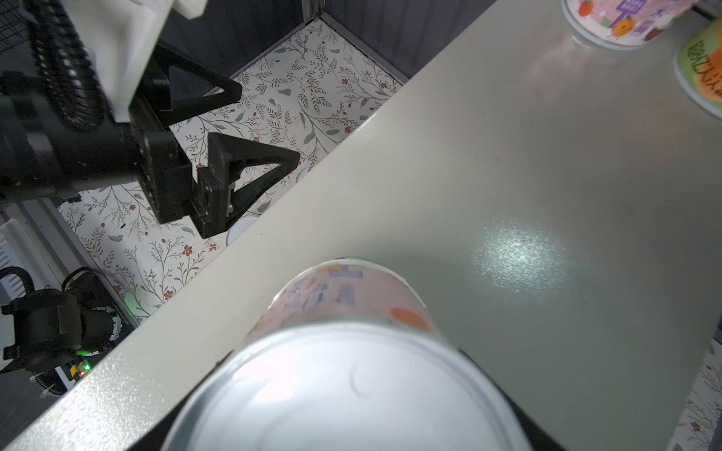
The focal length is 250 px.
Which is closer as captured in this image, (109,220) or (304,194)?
(304,194)

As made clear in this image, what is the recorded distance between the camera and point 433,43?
53.8cm

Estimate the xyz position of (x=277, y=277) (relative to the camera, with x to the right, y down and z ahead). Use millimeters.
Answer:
(-36, 28, 130)

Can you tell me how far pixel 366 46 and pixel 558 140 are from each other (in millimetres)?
619

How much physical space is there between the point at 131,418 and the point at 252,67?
0.665 meters

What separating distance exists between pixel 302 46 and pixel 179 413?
2.384ft

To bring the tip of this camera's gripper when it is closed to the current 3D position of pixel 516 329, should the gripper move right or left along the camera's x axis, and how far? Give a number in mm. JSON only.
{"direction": "right", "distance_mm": 86}

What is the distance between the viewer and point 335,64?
619mm

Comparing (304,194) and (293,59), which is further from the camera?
(293,59)

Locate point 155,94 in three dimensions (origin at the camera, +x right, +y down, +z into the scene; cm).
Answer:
(-12.0, -7.3, 15.8)

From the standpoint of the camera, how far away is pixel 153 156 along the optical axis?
133 millimetres

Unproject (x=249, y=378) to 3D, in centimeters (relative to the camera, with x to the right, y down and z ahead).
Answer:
(-2.5, 3.7, 6.4)

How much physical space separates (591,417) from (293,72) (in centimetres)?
68.6

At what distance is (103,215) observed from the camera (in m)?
0.490

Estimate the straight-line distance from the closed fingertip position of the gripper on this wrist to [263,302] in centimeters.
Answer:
5.3

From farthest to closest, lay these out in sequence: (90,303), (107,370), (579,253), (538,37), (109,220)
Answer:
(109,220) > (90,303) > (538,37) > (579,253) > (107,370)

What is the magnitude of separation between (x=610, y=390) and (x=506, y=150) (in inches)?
4.92

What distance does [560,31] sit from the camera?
18.7 cm

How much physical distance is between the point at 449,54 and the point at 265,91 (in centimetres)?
51.6

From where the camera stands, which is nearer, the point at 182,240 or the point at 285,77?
the point at 182,240

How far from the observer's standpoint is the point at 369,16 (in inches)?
23.94

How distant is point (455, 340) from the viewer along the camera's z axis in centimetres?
12.4

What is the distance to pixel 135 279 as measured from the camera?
1.501 ft

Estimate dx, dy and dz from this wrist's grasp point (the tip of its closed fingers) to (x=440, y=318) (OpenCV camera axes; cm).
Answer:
(4.7, -0.4, 3.3)

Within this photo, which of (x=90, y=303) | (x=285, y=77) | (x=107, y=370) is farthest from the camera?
(x=285, y=77)

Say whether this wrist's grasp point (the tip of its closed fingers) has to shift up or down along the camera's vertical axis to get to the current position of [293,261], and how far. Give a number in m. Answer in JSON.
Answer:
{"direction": "up", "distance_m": 0.030}

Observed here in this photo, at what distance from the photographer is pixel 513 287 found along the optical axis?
0.133m
